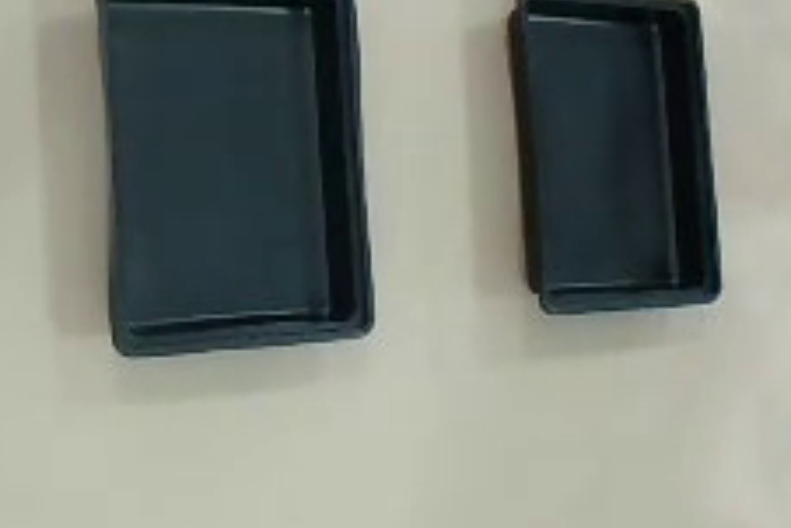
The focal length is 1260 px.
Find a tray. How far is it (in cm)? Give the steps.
Position in the image: (236, 124)
Edge pixels: (110, 160), (358, 149)
Size in pixels = √((358 - 110)² + (160 - 149)²) = 248 px
Physical size ≈ 12.8 cm
Distance = focal length · physical size / size in pixels = 1260 · 12.8 / 248 = 65.0 cm
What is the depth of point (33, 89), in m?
0.590
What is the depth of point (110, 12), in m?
0.601
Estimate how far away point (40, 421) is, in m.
0.604
